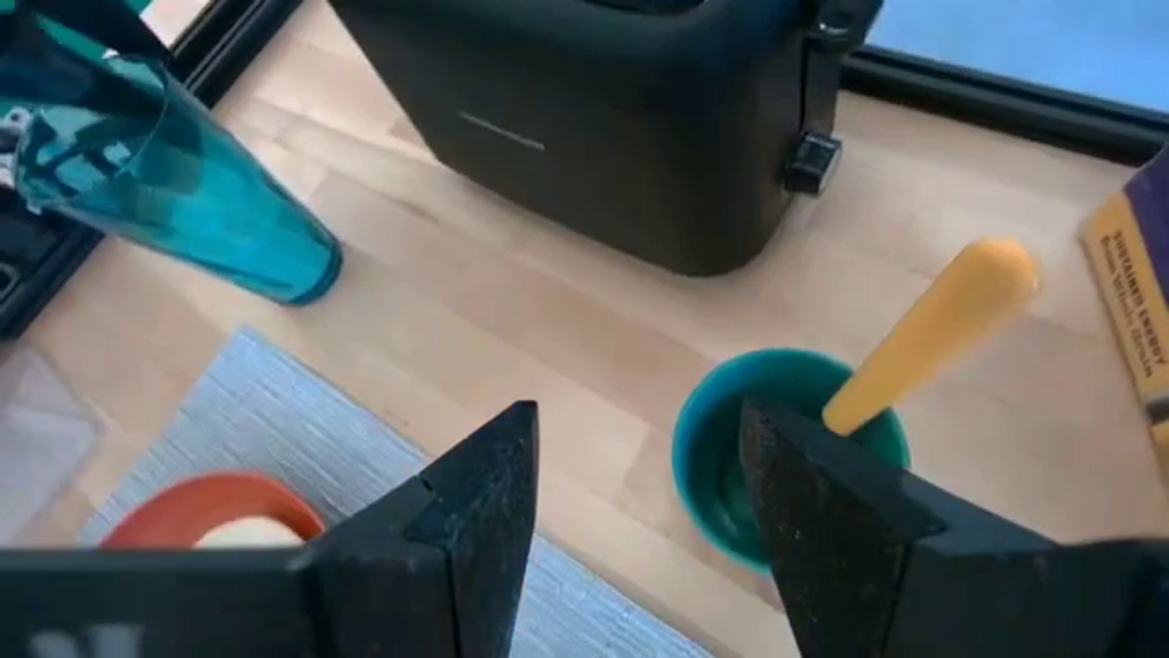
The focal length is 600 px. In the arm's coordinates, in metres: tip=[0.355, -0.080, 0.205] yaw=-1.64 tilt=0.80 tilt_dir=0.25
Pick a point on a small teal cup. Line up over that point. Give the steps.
Small teal cup: pixel (722, 477)
Where the gripper would land: (730, 516)
Error right in the picture: about -0.002 m
Error up in the picture: about 0.018 m
Picture right, in the arm's axes = (cos(yaw), sin(yaw)) = (cos(-1.64), sin(-1.64)) = (-0.069, -0.998)
Picture up, in the arm's axes = (-sin(yaw), cos(yaw)) = (0.998, -0.069)
Move = error right * picture right + error up * picture up = -0.002 * (-0.069, -0.998) + 0.018 * (0.998, -0.069) = (0.018, 0.001) m
Goal = tip + move = (0.355, -0.080) + (0.018, 0.001) = (0.373, -0.079) m
Length of the move = sqrt(0.018^2 + 0.001^2) = 0.018 m
Lined up already (within 0.02 m)? 0.018 < 0.02, so yes
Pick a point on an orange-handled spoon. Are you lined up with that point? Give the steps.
Orange-handled spoon: pixel (934, 339)
Where the gripper would land: (730, 516)
Error right in the picture: about 0.070 m
Error up in the picture: about 0.037 m
Picture right, in the arm's axes = (cos(yaw), sin(yaw)) = (cos(-1.64), sin(-1.64)) = (-0.069, -0.998)
Picture up, in the arm's axes = (-sin(yaw), cos(yaw)) = (0.998, -0.069)
Move = error right * picture right + error up * picture up = 0.070 * (-0.069, -0.998) + 0.037 * (0.998, -0.069) = (0.032, -0.072) m
Goal = tip + move = (0.355, -0.080) + (0.032, -0.072) = (0.387, -0.152) m
Length of the move = sqrt(0.032^2 + (-0.072)^2) = 0.079 m
Lined up (within 0.02 m)? 0.079 >= 0.02, so no
